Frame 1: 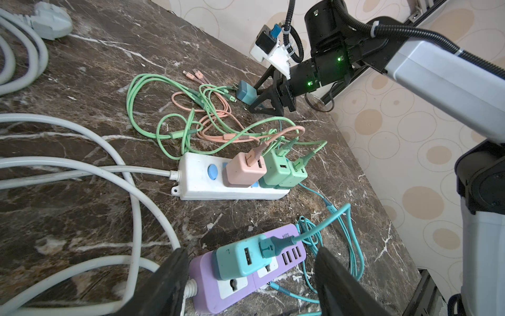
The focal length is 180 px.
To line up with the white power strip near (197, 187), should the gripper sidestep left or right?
left
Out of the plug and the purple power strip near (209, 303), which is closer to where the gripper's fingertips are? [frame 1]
the plug
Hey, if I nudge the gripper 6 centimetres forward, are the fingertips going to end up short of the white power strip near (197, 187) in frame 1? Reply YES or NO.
YES
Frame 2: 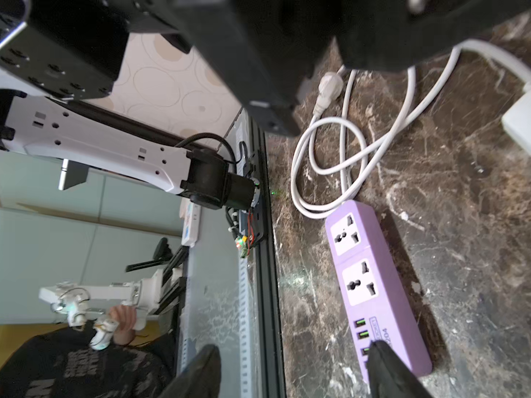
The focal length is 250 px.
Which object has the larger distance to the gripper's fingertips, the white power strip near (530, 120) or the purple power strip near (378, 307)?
the white power strip
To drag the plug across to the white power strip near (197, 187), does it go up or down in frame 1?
up
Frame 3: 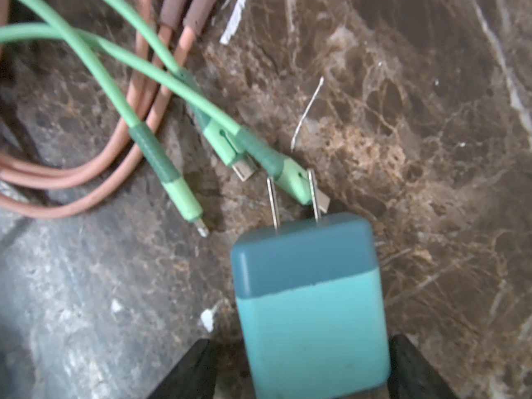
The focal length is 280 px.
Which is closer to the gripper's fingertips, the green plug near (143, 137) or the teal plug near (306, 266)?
the teal plug
